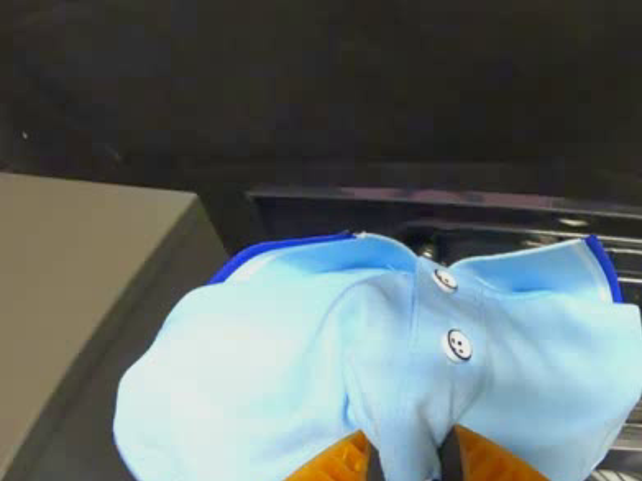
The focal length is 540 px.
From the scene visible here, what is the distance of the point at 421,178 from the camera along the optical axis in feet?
1.534

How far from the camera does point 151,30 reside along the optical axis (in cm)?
42.1

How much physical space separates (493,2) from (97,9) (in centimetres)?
34.3

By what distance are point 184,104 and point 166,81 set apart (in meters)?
0.031

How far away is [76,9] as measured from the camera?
425mm

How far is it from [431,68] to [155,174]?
13.76 inches

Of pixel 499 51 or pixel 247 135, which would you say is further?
pixel 247 135

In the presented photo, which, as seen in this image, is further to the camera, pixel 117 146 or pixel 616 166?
pixel 117 146

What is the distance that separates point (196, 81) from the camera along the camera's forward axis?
1.494 ft

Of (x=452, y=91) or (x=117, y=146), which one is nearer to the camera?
(x=452, y=91)

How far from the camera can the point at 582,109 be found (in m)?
0.355

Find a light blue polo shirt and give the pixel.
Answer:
(375, 366)

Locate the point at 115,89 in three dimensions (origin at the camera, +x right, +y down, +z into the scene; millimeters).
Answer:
(-211, -167, 494)

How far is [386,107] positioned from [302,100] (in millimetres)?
72

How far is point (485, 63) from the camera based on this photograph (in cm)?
35.4

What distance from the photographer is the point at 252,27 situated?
0.391m

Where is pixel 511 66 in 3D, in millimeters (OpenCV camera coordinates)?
(133, -144, 349)

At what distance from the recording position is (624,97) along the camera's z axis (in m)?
0.333
